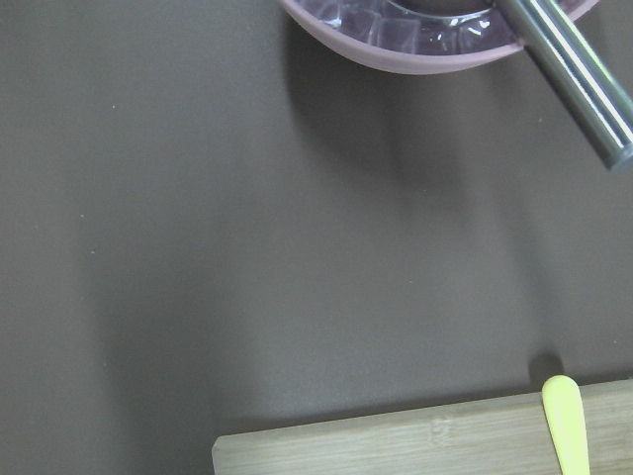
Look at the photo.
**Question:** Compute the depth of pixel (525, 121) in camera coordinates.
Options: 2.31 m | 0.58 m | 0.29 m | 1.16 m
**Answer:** 0.29 m

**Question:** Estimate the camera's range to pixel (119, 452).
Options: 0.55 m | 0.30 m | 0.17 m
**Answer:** 0.30 m

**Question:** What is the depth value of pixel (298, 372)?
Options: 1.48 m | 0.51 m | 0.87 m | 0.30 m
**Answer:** 0.30 m

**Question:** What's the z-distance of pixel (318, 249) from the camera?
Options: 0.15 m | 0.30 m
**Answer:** 0.30 m

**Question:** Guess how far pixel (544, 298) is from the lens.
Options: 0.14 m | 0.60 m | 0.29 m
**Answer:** 0.29 m

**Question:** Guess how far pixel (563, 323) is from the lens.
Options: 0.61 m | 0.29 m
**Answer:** 0.29 m

